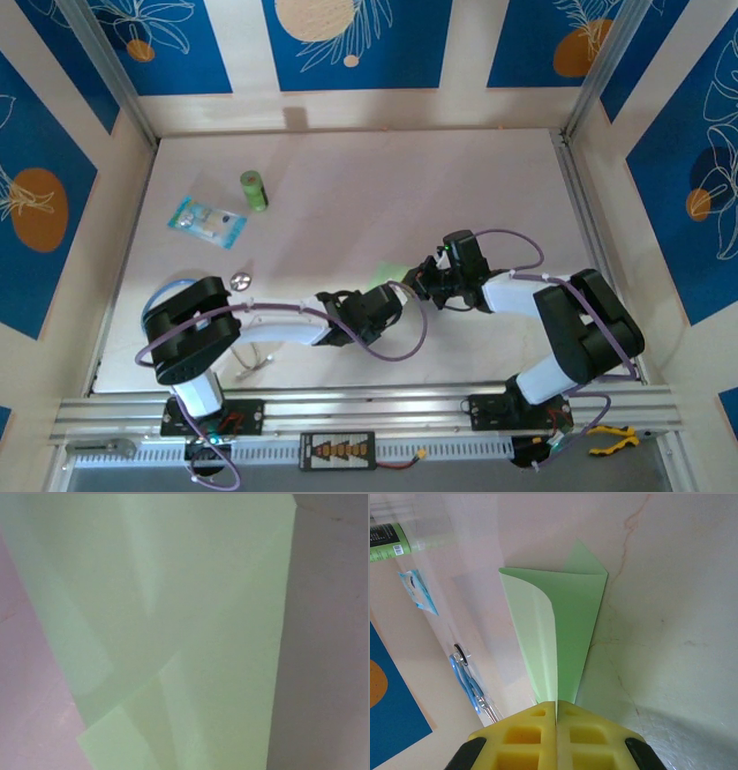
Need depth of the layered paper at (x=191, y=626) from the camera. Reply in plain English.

Somewhere near 0.112 m.

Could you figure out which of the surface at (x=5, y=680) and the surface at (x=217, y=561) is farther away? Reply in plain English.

The surface at (x=5, y=680) is the farther one.

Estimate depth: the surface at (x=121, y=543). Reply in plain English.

Roughly 0.125 m from the viewpoint.

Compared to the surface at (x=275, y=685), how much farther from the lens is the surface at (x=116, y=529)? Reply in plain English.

Estimated 0.028 m.

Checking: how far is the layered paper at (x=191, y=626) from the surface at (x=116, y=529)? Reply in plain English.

They're about 0.044 m apart.

